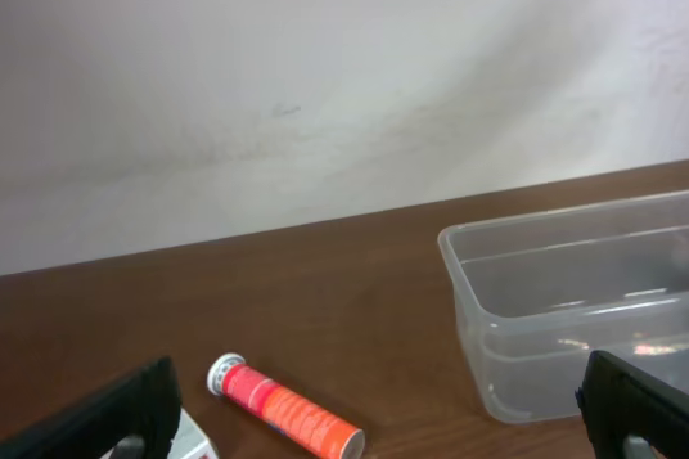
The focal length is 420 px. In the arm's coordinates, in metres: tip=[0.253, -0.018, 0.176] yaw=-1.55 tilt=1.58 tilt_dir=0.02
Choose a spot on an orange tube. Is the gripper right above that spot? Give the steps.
Orange tube: at (286, 408)
Where the gripper would land: below the image
Gap right in the image ≈ -0.089 m
Gap up in the image ≈ 0.137 m
Image right, in the arm's axes = (cos(yaw), sin(yaw)) = (cos(-1.55), sin(-1.55)) = (0.021, -1.000)
Image up, in the arm's axes = (-sin(yaw), cos(yaw)) = (1.000, 0.021)
Move = gap right × image right + gap up × image up = -0.089 × (0.021, -1.000) + 0.137 × (1.000, 0.021) = (0.135, 0.092) m
New position = tip + move = (0.253, -0.018) + (0.135, 0.092) = (0.388, 0.074) m
Distance to move = √(0.135² + 0.092²) = 0.163 m
Lined up (within 0.02 m)? 0.163 ≥ 0.02, so no
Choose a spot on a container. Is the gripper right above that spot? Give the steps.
Container: at (476, 311)
Where the gripper would land: below the image
Gap right in the image ≈ 0.045 m
Gap up in the image ≈ 0.135 m
Image right, in the arm's axes = (cos(yaw), sin(yaw)) = (cos(-1.55), sin(-1.55)) = (0.021, -1.000)
Image up, in the arm's axes = (-sin(yaw), cos(yaw)) = (1.000, 0.021)
Move = gap right × image right + gap up × image up = 0.045 × (0.021, -1.000) + 0.135 × (1.000, 0.021) = (0.136, -0.042) m
New position = tip + move = (0.253, -0.018) + (0.136, -0.042) = (0.389, -0.060) m
Distance to move = √(0.136² + (-0.042)²) = 0.142 m
Lined up (within 0.02 m)? 0.142 ≥ 0.02, so no
